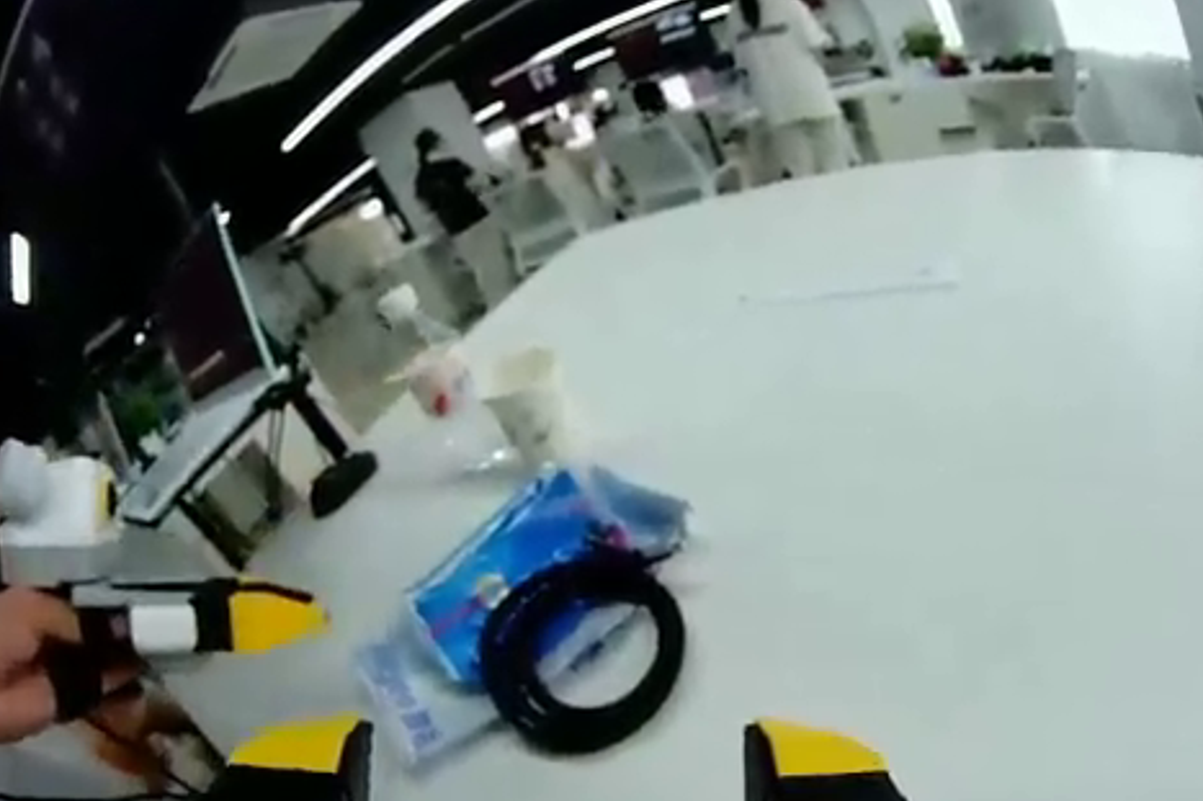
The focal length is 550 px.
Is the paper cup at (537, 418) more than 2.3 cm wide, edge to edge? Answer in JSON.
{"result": true}
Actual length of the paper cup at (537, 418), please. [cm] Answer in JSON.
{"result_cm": 9.3}
